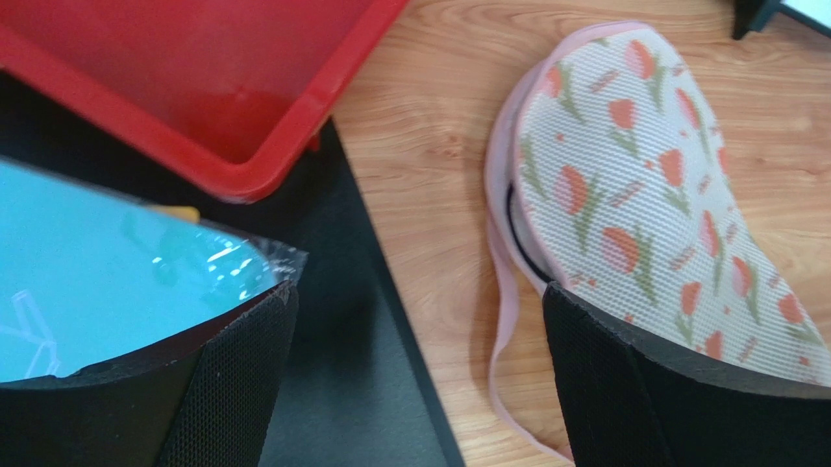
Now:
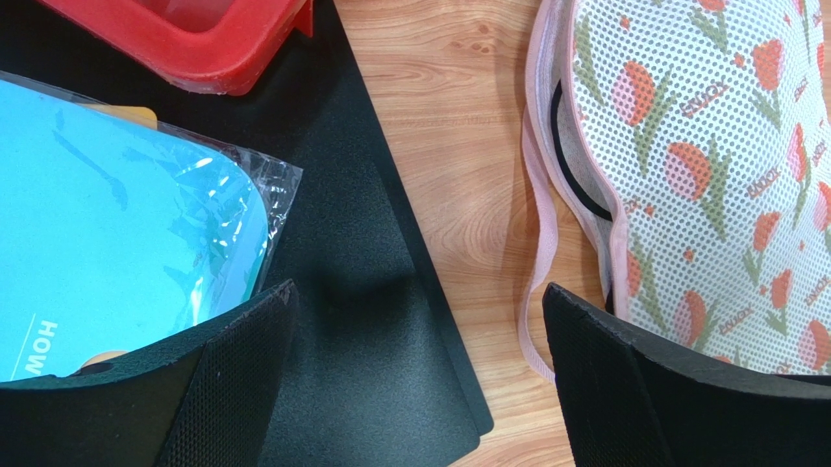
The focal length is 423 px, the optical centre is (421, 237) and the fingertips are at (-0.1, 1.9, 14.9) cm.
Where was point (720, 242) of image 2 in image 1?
[653, 308]
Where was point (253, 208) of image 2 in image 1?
[268, 284]
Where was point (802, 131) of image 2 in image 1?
[711, 216]
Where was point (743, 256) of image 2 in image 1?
[675, 319]
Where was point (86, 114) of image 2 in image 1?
[147, 214]
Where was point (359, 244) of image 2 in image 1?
[351, 311]
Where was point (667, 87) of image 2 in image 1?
[596, 185]
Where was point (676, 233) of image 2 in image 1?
[616, 300]
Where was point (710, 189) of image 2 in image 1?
[640, 264]
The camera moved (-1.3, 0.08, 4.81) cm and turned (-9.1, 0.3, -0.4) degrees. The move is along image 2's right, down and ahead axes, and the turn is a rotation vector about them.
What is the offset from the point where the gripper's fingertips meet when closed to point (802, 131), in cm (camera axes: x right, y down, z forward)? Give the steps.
Same point in image 1: (711, 216)
Lens distortion: small
Corrected for the turn = (711, 216) rotated by (9.1, -0.3, 0.4) degrees = (714, 150)
Disparity in x = 714 − 802 = -88 px
Pixels from centre = 714 − 421 = 293 px
Depth = (focal length × move right − pixels from centre × move ahead) / disparity = (423 × (-1.3) − 293 × 4.81) / (-88) = (-549.9 − 1409.33) / (-88) = -1959.23 / (-88) = 22.3 cm
Right of the camera ≈ 20.4 cm
Down from the camera ≈ -5.7 cm
Offset = (right, down, depth) − fingertips = (20.4, -5.7, 22.3) − (-0.1, 1.9, 14.9) = (20.5, -7.6, 7.4) cm
Between the fingers? no
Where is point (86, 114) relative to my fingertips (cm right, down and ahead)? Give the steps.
Same point in image 1: (147, 214)
Lens distortion: small
Corrected for the turn = (147, 214) rotated by (9.1, -0.3, 0.4) degrees = (138, 143)
Disparity in x = 138 − 86 = 52 px
Pixels from centre = 138 − 421 = -283 px
Depth = (focal length × move right − pixels from centre × move ahead) / disparity = (423 × (-1.3) − (-283) × 4.81) / 52 = (-549.9 − (-1361.23)) / 52 = 811.33 / 52 = 15.6 cm
Right of the camera ≈ -12.6 cm
Down from the camera ≈ -4.6 cm
Offset = (right, down, depth) − fingertips = (-12.6, -4.6, 15.6) − (-0.1, 1.9, 14.9) = (-12.5, -6.5, 0.7) cm
Between the fingers? no
